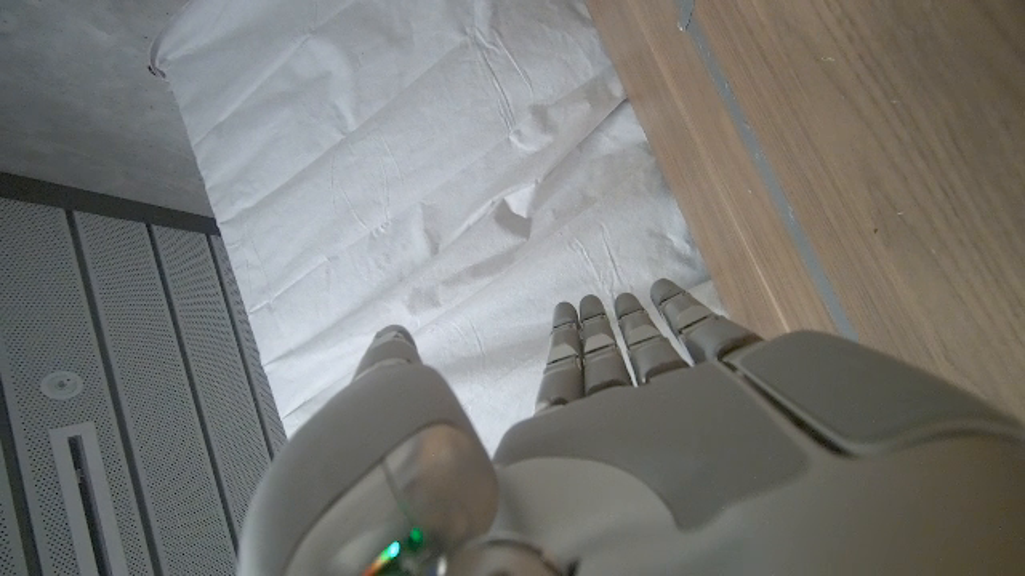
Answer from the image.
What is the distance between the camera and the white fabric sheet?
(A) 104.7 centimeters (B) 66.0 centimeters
B
